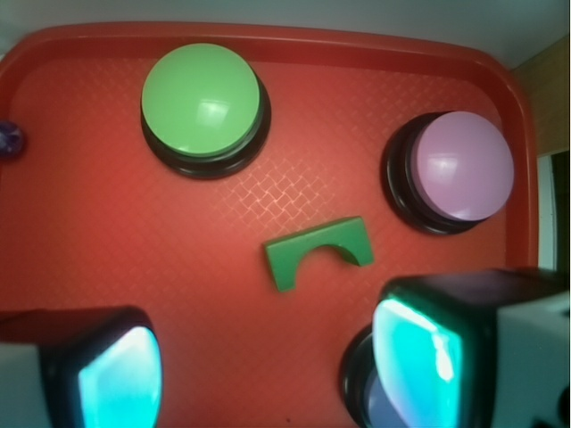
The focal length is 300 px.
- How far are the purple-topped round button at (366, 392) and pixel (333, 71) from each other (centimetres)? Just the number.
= 22
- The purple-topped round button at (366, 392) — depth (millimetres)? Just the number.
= 172
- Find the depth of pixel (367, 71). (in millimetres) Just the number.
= 212
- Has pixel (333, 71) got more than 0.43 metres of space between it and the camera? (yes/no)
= no
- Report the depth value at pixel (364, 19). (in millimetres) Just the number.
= 186
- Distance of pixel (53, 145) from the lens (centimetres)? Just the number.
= 20
